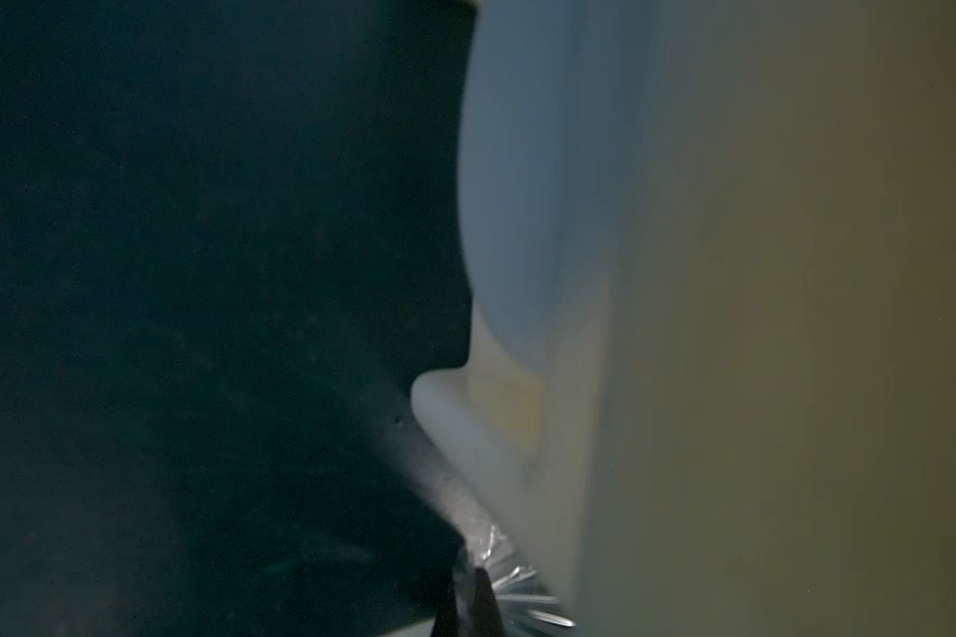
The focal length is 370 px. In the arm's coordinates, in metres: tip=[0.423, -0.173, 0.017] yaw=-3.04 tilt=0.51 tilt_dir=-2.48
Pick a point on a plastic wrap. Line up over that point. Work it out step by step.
Plastic wrap: pixel (518, 586)
Where the gripper would land: (469, 560)
Gap right in the image ≈ 0.011 m
Gap up in the image ≈ -0.007 m
Image right, in the arm's axes = (cos(yaw), sin(yaw)) = (cos(-3.04), sin(-3.04)) = (-0.995, -0.101)
Image up, in the arm's axes = (-sin(yaw), cos(yaw)) = (0.101, -0.995)
Move = gap right × image right + gap up × image up = 0.011 × (-0.995, -0.101) + (-0.007) × (0.101, -0.995) = (-0.012, 0.006) m
Goal = tip + move = (0.423, -0.173) + (-0.012, 0.006) = (0.411, -0.167) m
Length of the move = √((-0.012)² + 0.006²) = 0.013 m
Already lined up (within 0.02 m)? 0.013 < 0.02, so yes
